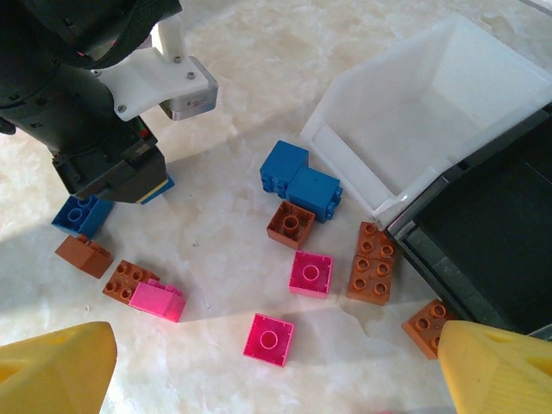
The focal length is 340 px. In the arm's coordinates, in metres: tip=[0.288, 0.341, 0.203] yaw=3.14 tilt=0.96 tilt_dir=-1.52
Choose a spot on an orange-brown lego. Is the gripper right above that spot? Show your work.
Orange-brown lego: pixel (81, 252)
Spot straight below the gripper: (298, 376)
Offset right in the image ≈ -0.177 m
Offset up in the image ≈ 0.095 m
Image right, in the arm's axes = (cos(yaw), sin(yaw)) = (cos(3.14), sin(3.14)) = (-1.000, 0.002)
Image up, in the arm's axes = (-sin(yaw), cos(yaw)) = (-0.002, -1.000)
Move = offset right × image right + offset up × image up = -0.177 × (-1.000, 0.002) + 0.095 × (-0.002, -1.000) = (0.177, -0.095) m
Goal = tip + move = (0.288, 0.341) + (0.177, -0.095) = (0.465, 0.246) m
Length of the move = √(0.177² + (-0.095)²) = 0.201 m
Lined up (within 0.02 m)? 0.201 ≥ 0.02, so no
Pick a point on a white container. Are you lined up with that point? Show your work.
White container: pixel (410, 111)
Spot straight below the gripper: (298, 376)
Offset right in the image ≈ 0.133 m
Offset up in the image ≈ 0.253 m
Image right, in the arm's axes = (cos(yaw), sin(yaw)) = (cos(3.14), sin(3.14)) = (-1.000, 0.002)
Image up, in the arm's axes = (-sin(yaw), cos(yaw)) = (-0.002, -1.000)
Move = offset right × image right + offset up × image up = 0.133 × (-1.000, 0.002) + 0.253 × (-0.002, -1.000) = (-0.134, -0.253) m
Goal = tip + move = (0.288, 0.341) + (-0.134, -0.253) = (0.154, 0.088) m
Length of the move = √((-0.134)² + (-0.253)²) = 0.286 m
Lined up (within 0.02 m)? 0.286 ≥ 0.02, so no
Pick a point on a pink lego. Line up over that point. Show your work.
Pink lego: pixel (269, 340)
Spot straight below the gripper: (298, 376)
Offset right in the image ≈ -0.019 m
Offset up in the image ≈ 0.024 m
Image right, in the arm's axes = (cos(yaw), sin(yaw)) = (cos(3.14), sin(3.14)) = (-1.000, 0.002)
Image up, in the arm's axes = (-sin(yaw), cos(yaw)) = (-0.002, -1.000)
Move = offset right × image right + offset up × image up = -0.019 × (-1.000, 0.002) + 0.024 × (-0.002, -1.000) = (0.019, -0.024) m
Goal = tip + move = (0.288, 0.341) + (0.019, -0.024) = (0.307, 0.317) m
Length of the move = √(0.019² + (-0.024)²) = 0.031 m
Lined up before the move (within 0.02 m)? 0.031 ≥ 0.02, so no
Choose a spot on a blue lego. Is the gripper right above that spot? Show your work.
Blue lego: pixel (286, 157)
Spot straight below the gripper: (298, 376)
Offset right in the image ≈ -0.002 m
Offset up in the image ≈ 0.181 m
Image right, in the arm's axes = (cos(yaw), sin(yaw)) = (cos(3.14), sin(3.14)) = (-1.000, 0.002)
Image up, in the arm's axes = (-sin(yaw), cos(yaw)) = (-0.002, -1.000)
Move = offset right × image right + offset up × image up = -0.002 × (-1.000, 0.002) + 0.181 × (-0.002, -1.000) = (0.002, -0.181) m
Goal = tip + move = (0.288, 0.341) + (0.002, -0.181) = (0.290, 0.160) m
Length of the move = √(0.002² + (-0.181)²) = 0.181 m
Lined up (within 0.02 m)? 0.181 ≥ 0.02, so no
